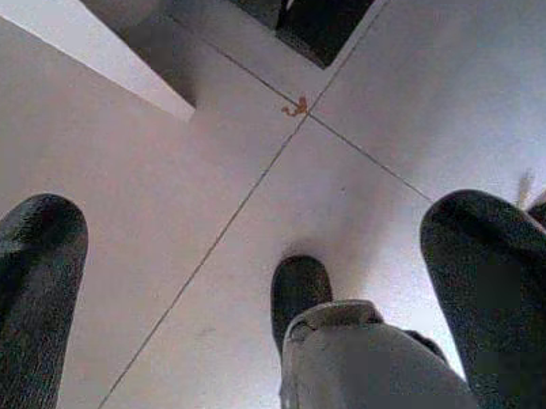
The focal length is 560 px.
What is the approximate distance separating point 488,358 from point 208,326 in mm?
569

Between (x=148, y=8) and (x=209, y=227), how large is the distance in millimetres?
245

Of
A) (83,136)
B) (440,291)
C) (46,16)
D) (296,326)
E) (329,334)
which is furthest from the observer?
(83,136)

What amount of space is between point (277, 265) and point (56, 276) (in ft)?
1.83

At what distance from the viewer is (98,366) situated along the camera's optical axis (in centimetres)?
62.9

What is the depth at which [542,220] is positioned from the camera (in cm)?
62.8

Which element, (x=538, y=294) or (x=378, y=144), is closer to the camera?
(x=538, y=294)

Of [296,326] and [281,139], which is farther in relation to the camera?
[281,139]

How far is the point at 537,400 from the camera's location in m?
0.08

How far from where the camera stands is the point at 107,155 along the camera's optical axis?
0.62 meters

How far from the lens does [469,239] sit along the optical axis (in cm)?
9.2

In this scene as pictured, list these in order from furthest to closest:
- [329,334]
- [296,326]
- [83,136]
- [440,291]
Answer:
[83,136] > [296,326] > [329,334] > [440,291]

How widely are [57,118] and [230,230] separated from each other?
0.778ft

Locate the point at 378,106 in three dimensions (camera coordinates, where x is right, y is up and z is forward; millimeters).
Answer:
(116, 110, 630)

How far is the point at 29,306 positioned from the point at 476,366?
0.07 metres

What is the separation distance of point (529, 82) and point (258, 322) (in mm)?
401

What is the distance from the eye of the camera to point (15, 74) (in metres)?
0.61

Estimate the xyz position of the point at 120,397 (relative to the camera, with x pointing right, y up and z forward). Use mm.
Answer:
(-179, -225, 633)

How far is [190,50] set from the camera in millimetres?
619

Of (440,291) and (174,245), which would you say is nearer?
(440,291)

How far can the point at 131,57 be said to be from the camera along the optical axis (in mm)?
297

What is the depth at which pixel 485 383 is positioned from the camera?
0.09 metres

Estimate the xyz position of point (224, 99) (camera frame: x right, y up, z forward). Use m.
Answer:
(-0.055, 0.119, 0.623)
